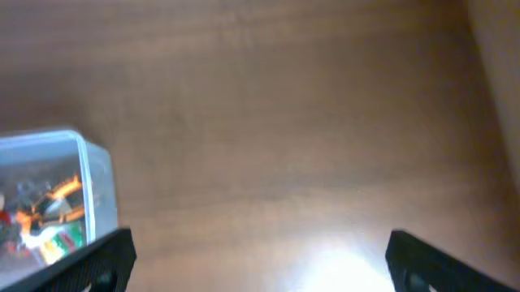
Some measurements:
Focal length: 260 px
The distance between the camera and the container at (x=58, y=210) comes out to 36.3 centimeters.
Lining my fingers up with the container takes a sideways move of 27.8 centimeters to the left.
